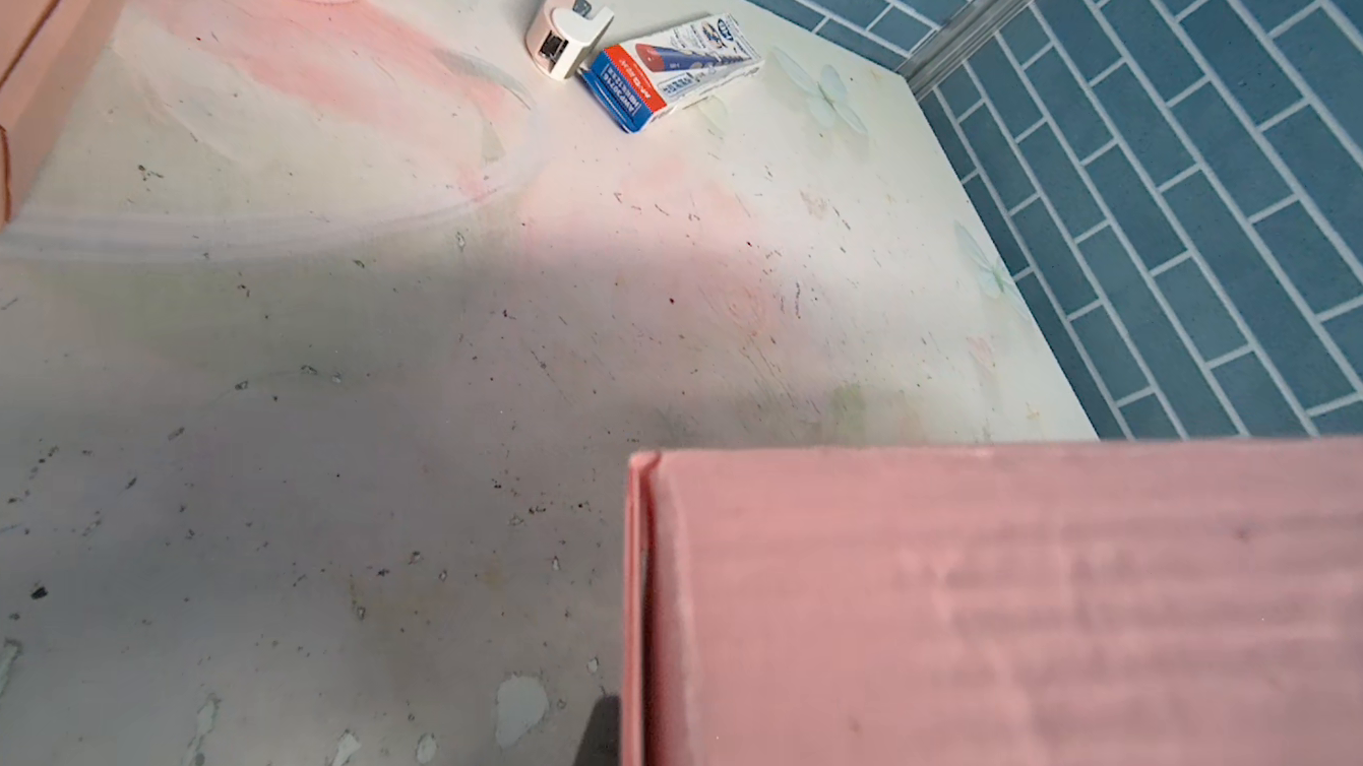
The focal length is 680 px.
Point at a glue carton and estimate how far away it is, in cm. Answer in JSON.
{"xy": [653, 75], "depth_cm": 43.7}
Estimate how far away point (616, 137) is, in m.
0.409
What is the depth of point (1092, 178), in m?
0.719
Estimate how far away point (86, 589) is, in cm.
17.9
